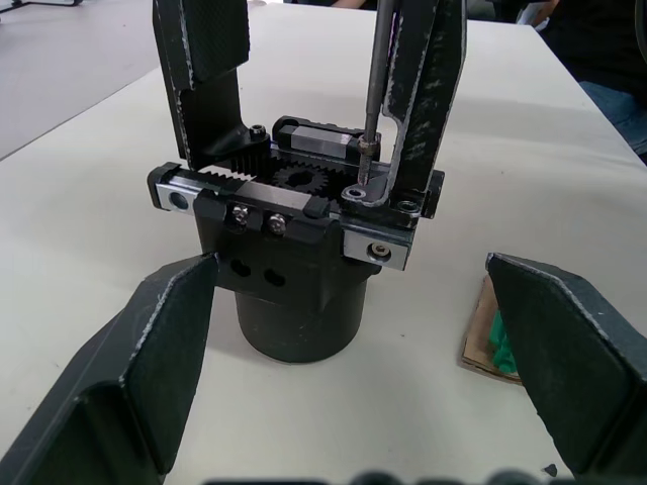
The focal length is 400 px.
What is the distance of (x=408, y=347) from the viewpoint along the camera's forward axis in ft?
0.476

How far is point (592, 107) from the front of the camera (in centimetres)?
34.1

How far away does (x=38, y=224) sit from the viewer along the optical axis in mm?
191

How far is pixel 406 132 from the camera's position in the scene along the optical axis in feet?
0.281

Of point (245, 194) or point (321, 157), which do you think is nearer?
point (245, 194)

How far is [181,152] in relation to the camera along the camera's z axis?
0.111 meters

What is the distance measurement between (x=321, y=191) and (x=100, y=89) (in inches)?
12.14

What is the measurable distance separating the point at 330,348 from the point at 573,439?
0.265 feet

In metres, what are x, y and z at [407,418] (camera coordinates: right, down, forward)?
(0.026, 0.056, 0.124)

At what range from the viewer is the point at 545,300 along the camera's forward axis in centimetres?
7.7

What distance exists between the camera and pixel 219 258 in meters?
0.106

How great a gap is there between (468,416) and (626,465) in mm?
70

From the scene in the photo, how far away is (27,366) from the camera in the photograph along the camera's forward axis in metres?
0.133

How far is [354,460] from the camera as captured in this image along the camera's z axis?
0.372 ft

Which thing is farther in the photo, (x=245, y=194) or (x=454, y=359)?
(x=454, y=359)

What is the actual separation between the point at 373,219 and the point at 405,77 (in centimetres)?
3.3

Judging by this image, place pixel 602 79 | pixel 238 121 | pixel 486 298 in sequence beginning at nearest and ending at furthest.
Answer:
pixel 238 121, pixel 486 298, pixel 602 79

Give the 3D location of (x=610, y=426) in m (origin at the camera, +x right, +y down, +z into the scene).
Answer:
(0.044, 0.029, 0.060)

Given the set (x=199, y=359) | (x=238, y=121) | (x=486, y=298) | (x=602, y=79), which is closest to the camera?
(x=199, y=359)

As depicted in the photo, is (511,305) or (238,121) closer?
(511,305)

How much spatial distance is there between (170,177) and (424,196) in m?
0.070

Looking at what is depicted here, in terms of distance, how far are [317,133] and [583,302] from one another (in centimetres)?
8.8

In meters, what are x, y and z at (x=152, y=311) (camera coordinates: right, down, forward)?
(-0.029, 0.012, 0.068)
